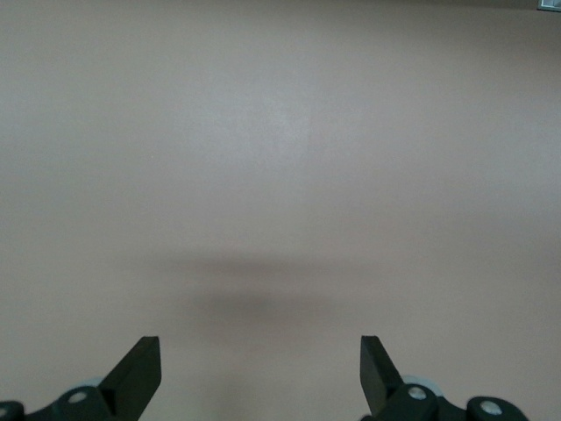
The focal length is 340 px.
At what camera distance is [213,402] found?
2.030 ft

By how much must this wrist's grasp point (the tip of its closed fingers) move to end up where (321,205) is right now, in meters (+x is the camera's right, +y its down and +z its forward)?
(0.075, -0.077, 0.416)

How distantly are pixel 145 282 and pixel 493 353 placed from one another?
0.644 m

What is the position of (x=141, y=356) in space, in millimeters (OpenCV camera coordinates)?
(-55, 56, 132)

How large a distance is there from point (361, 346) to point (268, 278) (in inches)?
17.84

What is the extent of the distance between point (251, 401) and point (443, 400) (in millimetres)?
600

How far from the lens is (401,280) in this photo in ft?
1.971

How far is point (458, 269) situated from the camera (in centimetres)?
59.9

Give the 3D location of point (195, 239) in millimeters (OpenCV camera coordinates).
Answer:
(-150, 42, 585)

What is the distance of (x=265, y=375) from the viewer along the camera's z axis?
0.615 m

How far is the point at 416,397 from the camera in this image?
102 millimetres

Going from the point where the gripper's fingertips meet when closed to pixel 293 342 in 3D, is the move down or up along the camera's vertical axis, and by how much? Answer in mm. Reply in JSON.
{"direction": "down", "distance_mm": 168}

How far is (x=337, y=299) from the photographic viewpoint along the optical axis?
604 mm

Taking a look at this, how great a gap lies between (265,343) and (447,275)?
0.346 meters

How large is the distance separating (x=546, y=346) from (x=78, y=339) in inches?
33.56

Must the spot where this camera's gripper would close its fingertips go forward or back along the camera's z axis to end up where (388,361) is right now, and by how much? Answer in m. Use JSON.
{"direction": "back", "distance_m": 0.039}

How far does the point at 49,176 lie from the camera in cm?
56.7

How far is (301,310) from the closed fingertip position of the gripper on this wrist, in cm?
45.4

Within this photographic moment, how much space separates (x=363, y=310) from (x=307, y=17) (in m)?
0.502

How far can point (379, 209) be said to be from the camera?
58.2cm

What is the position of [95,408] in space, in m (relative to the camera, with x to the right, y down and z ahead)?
(-0.054, 0.056, 0.097)

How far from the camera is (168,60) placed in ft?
1.774
